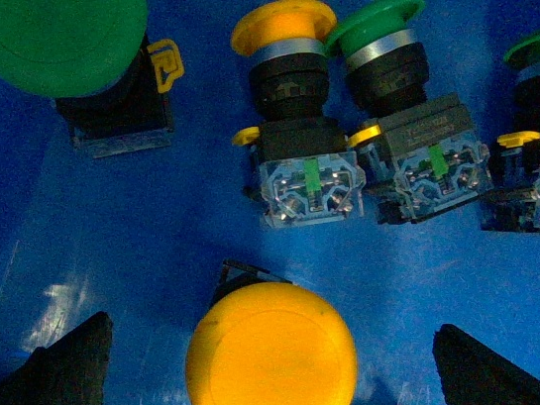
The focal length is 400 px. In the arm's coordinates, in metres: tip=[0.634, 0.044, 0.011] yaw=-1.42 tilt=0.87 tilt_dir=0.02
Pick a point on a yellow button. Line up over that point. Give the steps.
Yellow button: at (271, 369)
Going straight down, the gripper lands at: (267, 325)
Offset right in the picture ≈ -0.004 m
Offset up in the picture ≈ -0.012 m
Picture right, in the arm's axes = (cos(yaw), sin(yaw)) = (cos(-1.42), sin(-1.42)) = (0.150, -0.989)
Picture up, in the arm's axes = (-sin(yaw), cos(yaw)) = (0.989, 0.150)
Move = offset right * picture right + offset up * picture up = -0.004 * (0.150, -0.989) + (-0.012) * (0.989, 0.150) = (-0.012, 0.002) m
Target = tip + move = (0.634, 0.044) + (-0.012, 0.002) = (0.622, 0.046) m
Length of the move = sqrt((-0.012)^2 + 0.002^2) = 0.012 m
Lined up before the move (within 0.02 m)? 0.012 < 0.02, so yes
